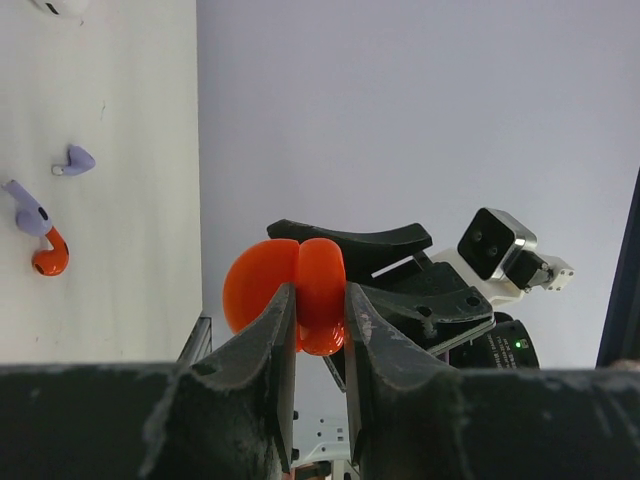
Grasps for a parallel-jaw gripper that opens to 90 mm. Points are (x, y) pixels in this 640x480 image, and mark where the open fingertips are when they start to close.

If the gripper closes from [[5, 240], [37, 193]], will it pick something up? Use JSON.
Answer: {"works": true}

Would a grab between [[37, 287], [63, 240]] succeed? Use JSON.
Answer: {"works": false, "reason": "misses"}

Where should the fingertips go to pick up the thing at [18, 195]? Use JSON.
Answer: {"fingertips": [[5, 230], [37, 195]]}

